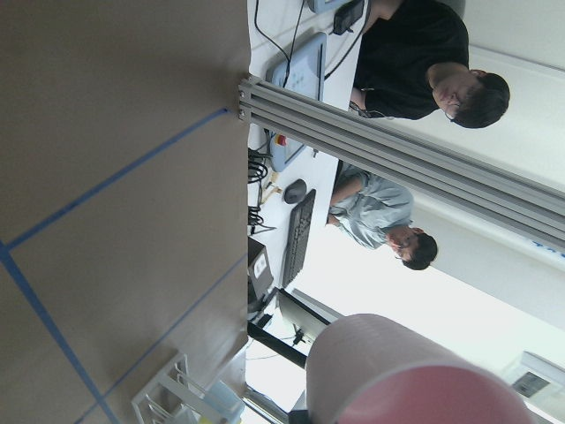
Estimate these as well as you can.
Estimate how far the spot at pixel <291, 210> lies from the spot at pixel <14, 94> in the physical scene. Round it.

103 cm

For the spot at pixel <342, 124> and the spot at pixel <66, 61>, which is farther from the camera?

the spot at pixel <342, 124>

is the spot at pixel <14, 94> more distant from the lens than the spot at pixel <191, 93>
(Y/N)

N

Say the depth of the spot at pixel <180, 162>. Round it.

58 cm

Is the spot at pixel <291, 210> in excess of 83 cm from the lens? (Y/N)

Y

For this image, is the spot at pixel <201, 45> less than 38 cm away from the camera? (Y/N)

N

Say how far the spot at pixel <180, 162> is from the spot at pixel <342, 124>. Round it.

23 cm

